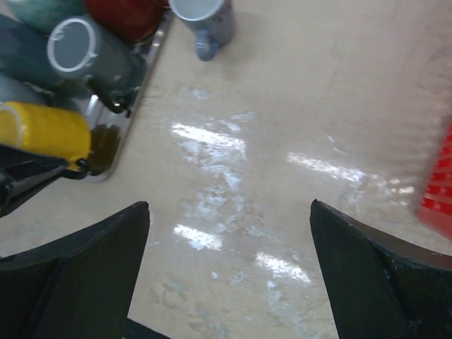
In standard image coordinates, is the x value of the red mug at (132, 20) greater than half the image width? no
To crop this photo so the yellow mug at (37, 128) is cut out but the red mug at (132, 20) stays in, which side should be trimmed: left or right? left
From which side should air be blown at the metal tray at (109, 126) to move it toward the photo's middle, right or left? left
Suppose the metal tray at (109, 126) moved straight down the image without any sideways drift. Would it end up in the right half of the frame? no
